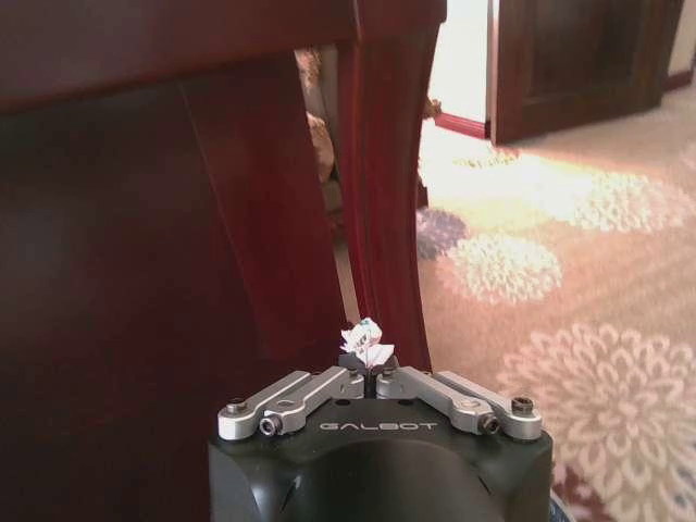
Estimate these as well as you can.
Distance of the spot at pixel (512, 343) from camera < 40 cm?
No.
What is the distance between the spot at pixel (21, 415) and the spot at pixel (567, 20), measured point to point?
215.0 cm.
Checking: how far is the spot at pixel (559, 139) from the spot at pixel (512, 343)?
133.4 cm.
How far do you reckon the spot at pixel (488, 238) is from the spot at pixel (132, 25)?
119.0 cm.
